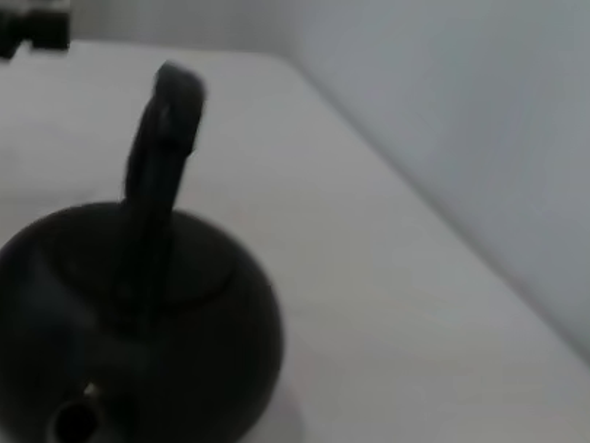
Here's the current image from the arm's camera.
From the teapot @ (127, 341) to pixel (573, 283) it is 28.9 centimetres.
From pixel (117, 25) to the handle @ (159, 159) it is 89.6 centimetres.
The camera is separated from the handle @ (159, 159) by 30.3 centimetres.
